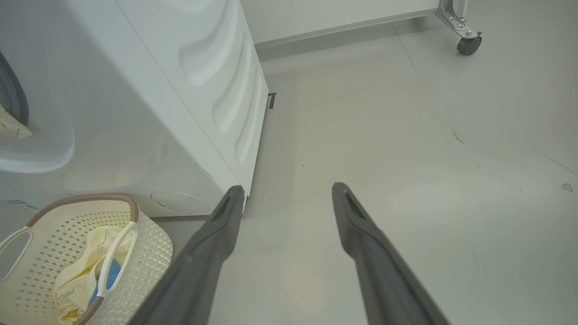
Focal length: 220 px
<question>From where this photo was taken, how far away is the spot at pixel (165, 133) (millimeters)? Tell me briefly.</question>
<answer>Maybe 277 mm.</answer>
<question>Estimate the camera's range to the basket @ (153, 253). In millimeters, please. Answer in a sentence.</question>
<answer>It's roughly 404 mm from the lens.</answer>
<question>Estimate the camera's range to the spot at pixel (232, 293). In millimeters, please. Tell me briefly.</question>
<answer>396 mm or so.</answer>
<question>how far away is the white washing machine @ (149, 113) from the camera in this shot
In millimeters, please. Answer in a sentence.</question>
<answer>It's 252 mm away.</answer>
<question>I need to know: is the spot at pixel (212, 21) over 200 mm from the camera?</question>
<answer>Yes</answer>
